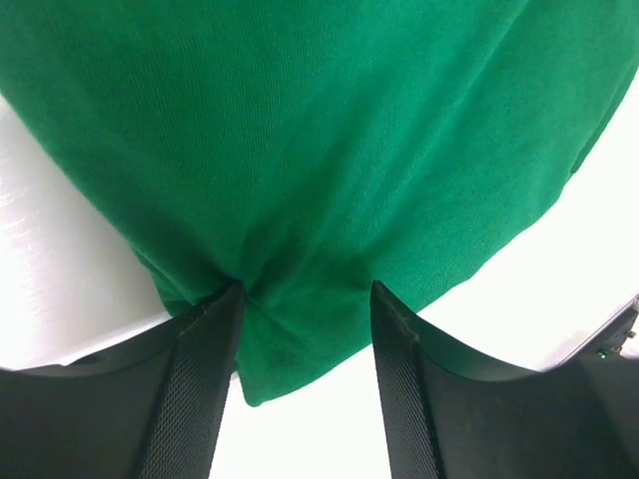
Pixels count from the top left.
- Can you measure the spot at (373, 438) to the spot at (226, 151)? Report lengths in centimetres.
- 24.3 centimetres
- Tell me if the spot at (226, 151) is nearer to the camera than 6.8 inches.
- Yes
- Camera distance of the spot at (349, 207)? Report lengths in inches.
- 5.3 inches
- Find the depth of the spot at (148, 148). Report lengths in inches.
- 3.8 inches
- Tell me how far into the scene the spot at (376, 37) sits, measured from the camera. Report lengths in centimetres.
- 11.2 centimetres
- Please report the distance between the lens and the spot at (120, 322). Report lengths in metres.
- 0.132 metres
